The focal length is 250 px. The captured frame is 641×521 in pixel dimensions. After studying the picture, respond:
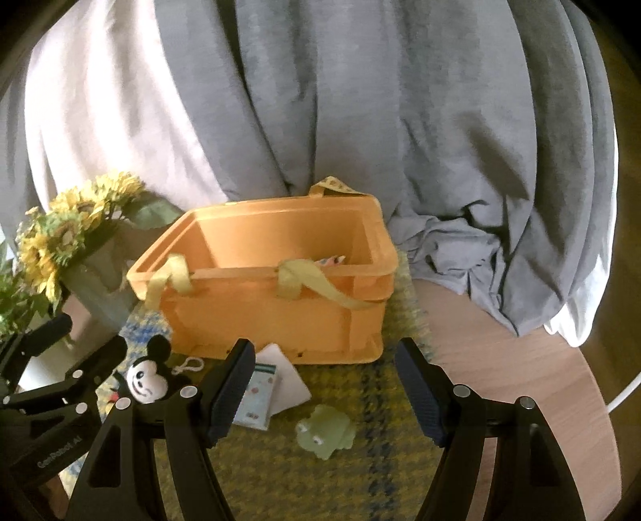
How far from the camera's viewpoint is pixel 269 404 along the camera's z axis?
0.225 metres

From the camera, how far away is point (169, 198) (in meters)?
0.367

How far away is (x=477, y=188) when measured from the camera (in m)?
0.319

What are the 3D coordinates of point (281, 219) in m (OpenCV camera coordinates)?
(-0.064, -0.084, 0.359)

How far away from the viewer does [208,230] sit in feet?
1.208

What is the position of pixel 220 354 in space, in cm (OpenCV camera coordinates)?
(-13.5, 10.2, 28.8)

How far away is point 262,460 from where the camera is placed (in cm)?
19.3

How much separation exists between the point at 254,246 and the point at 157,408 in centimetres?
34.1

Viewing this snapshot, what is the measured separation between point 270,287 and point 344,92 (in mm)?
249

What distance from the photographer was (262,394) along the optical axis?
0.740 feet

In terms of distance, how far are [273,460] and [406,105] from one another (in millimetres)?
494

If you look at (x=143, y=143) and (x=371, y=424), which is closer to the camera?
(x=371, y=424)

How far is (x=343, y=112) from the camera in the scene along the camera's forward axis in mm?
262

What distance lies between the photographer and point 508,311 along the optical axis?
12.29 inches

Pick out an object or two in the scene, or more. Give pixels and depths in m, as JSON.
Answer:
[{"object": "white card", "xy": [288, 381], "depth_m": 0.261}, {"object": "small packet", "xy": [256, 396], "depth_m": 0.223}, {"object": "green frog toy", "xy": [326, 435], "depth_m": 0.186}]

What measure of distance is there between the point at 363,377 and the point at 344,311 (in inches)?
3.68

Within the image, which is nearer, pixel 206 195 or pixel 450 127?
pixel 450 127

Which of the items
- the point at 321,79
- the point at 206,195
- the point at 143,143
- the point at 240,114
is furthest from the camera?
the point at 206,195
